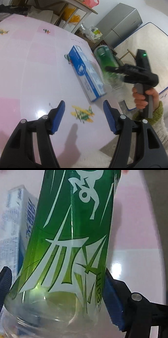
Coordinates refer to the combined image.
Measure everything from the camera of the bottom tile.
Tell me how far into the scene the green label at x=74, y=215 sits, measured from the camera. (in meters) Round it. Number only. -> 0.09
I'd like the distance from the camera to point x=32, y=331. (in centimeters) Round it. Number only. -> 8
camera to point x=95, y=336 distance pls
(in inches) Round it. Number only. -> 6
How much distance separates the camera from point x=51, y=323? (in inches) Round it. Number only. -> 3
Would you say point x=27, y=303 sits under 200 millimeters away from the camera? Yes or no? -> yes
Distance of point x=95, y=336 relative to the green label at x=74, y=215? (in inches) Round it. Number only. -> 5
